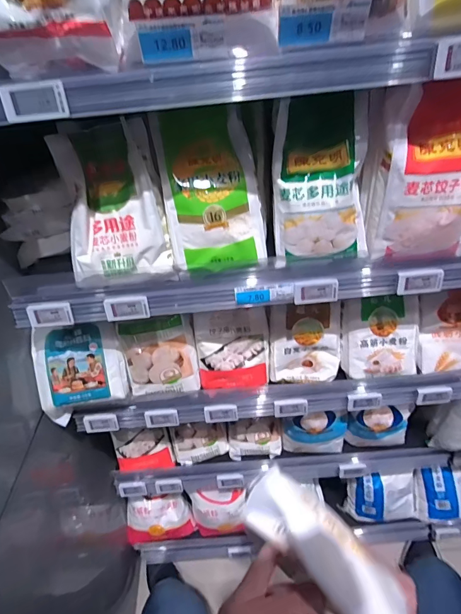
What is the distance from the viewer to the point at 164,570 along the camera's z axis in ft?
3.70

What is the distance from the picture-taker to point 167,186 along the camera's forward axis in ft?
1.79

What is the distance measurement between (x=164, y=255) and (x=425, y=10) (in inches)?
17.20

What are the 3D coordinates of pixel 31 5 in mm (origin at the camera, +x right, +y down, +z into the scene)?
(-199, -301, 364)

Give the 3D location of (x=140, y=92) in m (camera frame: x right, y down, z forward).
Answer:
(-0.107, -0.254, 0.432)

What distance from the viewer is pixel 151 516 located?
1.05 m

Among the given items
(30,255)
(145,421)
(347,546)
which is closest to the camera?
(347,546)

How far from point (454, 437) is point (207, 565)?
82.5 centimetres

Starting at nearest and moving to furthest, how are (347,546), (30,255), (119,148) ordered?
(347,546)
(119,148)
(30,255)

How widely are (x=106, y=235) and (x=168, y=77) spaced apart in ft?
0.80

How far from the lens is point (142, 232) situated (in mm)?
554

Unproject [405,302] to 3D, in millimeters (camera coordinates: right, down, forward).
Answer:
(340, -8, 711)

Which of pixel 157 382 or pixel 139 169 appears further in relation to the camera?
pixel 157 382

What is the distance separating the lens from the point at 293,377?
2.504 feet

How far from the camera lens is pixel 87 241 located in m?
0.57

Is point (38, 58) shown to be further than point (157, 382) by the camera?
No

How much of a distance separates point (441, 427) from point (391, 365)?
0.956 feet

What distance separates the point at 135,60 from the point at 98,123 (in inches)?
5.57

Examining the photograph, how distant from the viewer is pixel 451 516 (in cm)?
102.7

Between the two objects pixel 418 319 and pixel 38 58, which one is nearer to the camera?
pixel 38 58

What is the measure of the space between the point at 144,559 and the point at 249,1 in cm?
135.3

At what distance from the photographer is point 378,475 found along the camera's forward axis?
40.05 inches

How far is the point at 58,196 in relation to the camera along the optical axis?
24.67 inches
